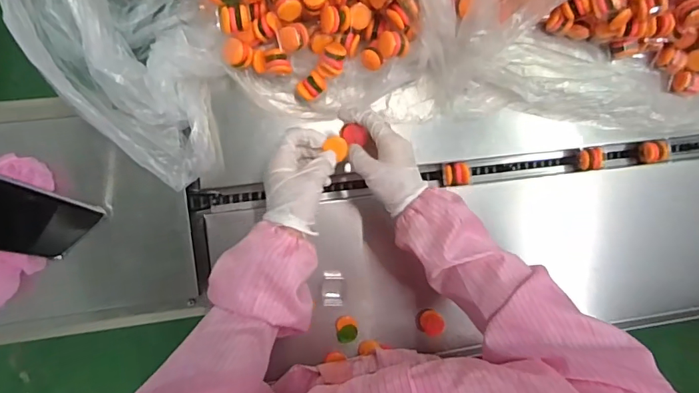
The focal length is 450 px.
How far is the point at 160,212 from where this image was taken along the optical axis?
0.548 meters

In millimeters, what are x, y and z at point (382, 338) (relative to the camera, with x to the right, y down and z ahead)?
(46, 199, 626)

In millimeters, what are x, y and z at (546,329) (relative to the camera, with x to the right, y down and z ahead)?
(180, 121, 410)

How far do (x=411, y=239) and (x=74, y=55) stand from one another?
0.418m

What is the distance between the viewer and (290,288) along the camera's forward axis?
0.415m

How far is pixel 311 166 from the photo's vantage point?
45.9 centimetres

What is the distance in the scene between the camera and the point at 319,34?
551mm

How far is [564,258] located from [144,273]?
2.277 metres

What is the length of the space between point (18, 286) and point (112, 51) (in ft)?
0.925

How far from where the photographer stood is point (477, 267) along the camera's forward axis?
1.464 ft

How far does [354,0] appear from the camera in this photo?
545 mm

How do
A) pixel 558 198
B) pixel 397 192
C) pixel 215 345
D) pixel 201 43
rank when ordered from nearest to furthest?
pixel 215 345
pixel 397 192
pixel 201 43
pixel 558 198

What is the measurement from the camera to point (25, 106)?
56.8 centimetres

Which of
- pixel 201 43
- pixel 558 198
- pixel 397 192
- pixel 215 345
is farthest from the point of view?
pixel 558 198

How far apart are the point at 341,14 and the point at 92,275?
42.9 cm

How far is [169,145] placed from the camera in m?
0.519

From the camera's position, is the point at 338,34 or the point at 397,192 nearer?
the point at 397,192

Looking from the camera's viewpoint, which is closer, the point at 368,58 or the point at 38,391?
the point at 368,58

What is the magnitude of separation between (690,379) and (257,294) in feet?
6.207

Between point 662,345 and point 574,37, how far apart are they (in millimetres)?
1568

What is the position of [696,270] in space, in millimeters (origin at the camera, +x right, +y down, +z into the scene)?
(1291, 276, 1670)

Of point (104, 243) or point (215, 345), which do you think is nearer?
point (215, 345)

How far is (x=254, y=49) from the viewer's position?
542mm
